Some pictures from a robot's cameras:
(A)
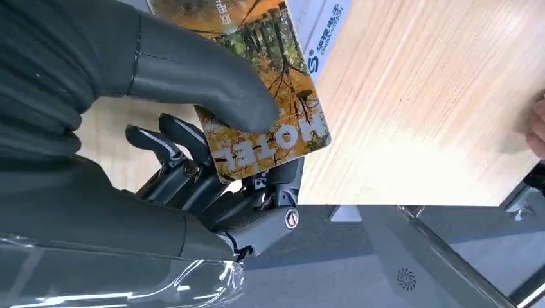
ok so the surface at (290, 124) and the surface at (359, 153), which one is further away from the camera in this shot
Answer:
the surface at (359, 153)
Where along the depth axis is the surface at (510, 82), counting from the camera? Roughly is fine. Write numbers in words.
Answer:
two hundred seventy-six millimetres
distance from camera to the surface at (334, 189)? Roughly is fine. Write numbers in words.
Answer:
two hundred forty-eight millimetres
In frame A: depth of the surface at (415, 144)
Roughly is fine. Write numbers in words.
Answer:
two hundred sixty-four millimetres
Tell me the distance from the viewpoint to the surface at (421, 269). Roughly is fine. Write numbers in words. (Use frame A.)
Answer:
one thousand one hundred eighty-six millimetres
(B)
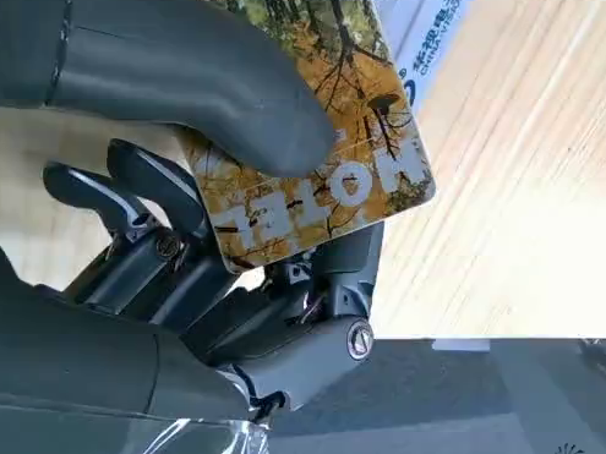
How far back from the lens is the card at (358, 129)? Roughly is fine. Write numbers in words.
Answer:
one hundred sixteen millimetres
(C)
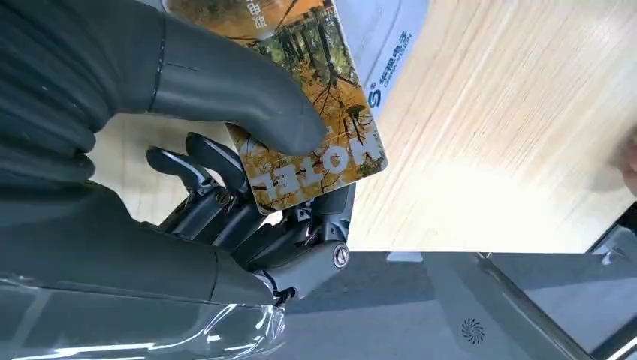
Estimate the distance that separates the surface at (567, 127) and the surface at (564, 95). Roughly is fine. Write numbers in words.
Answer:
forty-two millimetres
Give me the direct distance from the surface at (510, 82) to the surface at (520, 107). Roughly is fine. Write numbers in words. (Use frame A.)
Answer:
sixty-four millimetres
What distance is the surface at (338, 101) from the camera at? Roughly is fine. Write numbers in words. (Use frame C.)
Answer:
one hundred seventeen millimetres
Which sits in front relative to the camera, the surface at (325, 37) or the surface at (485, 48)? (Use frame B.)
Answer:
the surface at (325, 37)
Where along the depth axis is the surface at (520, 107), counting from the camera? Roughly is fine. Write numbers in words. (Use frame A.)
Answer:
three hundred sixteen millimetres
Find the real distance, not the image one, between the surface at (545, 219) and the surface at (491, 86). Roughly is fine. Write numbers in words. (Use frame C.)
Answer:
two hundred thirty-nine millimetres
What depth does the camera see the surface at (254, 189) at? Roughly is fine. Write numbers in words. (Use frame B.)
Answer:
one hundred twenty-one millimetres
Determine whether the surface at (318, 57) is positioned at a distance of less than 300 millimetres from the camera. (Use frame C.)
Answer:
yes
